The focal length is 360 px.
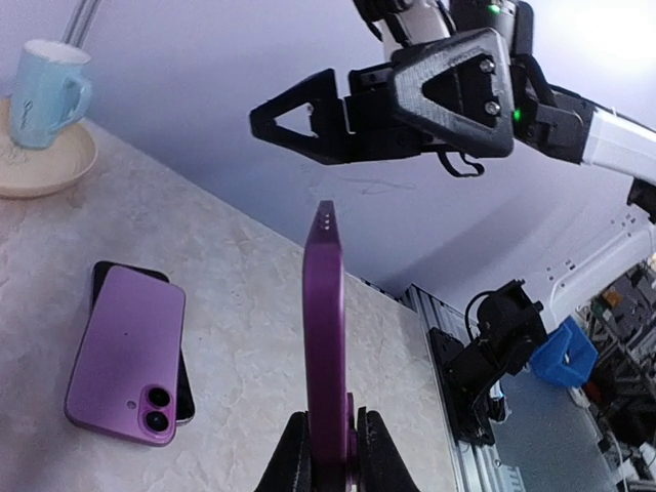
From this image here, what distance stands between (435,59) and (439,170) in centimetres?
42.6

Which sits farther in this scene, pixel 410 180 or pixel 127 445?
pixel 410 180

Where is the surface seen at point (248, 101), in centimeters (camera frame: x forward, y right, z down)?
(50.2, -12.0, -21.5)

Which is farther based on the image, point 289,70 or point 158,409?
point 289,70

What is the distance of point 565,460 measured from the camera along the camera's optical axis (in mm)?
424

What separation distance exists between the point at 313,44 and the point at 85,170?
1.127 feet

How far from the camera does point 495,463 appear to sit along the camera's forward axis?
0.34 m

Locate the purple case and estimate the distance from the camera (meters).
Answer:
(326, 328), 0.064 meters

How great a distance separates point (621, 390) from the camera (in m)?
2.28

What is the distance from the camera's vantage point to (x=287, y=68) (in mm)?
477

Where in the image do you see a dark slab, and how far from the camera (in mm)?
(101, 275), 253 mm

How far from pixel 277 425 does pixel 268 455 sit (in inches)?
1.17

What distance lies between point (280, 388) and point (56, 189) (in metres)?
0.28

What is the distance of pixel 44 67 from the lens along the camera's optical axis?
24.9cm

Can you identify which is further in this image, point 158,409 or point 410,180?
point 410,180

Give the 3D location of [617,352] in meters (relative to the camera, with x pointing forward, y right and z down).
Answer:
(2.565, 2.733, 1.000)

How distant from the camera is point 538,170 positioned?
1.748 feet

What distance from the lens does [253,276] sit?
396 mm

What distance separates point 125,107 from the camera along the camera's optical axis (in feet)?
1.66
